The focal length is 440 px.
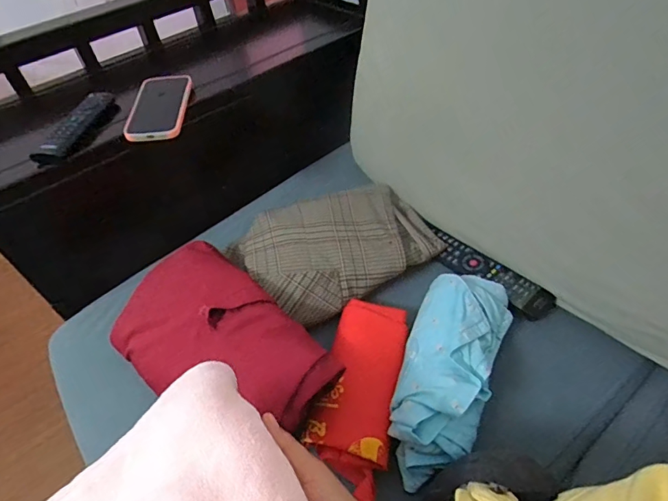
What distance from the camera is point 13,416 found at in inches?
42.61

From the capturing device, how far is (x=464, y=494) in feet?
1.08

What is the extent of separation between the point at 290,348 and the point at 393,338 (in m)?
0.14

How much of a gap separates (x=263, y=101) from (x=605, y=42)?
2.337ft

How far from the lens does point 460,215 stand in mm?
681

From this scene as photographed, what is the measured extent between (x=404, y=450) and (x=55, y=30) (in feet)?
3.04

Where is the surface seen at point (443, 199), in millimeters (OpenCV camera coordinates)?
(172, -80, 693)

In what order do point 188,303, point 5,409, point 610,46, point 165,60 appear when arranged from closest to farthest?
point 610,46 < point 188,303 < point 165,60 < point 5,409

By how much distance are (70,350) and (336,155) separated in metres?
0.59

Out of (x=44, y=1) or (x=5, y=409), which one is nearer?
(x=5, y=409)

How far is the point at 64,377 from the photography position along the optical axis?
670 mm

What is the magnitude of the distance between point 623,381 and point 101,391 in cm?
71.2

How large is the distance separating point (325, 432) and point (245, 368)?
0.395 ft

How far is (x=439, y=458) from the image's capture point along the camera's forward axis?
0.48 metres

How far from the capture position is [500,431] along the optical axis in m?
0.55

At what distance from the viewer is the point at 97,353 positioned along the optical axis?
695 millimetres

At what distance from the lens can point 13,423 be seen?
106.3 cm

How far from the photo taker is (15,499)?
2.942ft

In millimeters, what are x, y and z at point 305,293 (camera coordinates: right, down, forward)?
(-40, 60, 623)

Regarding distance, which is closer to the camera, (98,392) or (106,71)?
(98,392)

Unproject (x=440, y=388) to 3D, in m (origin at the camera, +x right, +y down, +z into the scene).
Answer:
(0.117, 0.151, 0.484)

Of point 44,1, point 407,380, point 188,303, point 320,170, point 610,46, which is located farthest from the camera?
point 44,1

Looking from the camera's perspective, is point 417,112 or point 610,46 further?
point 417,112
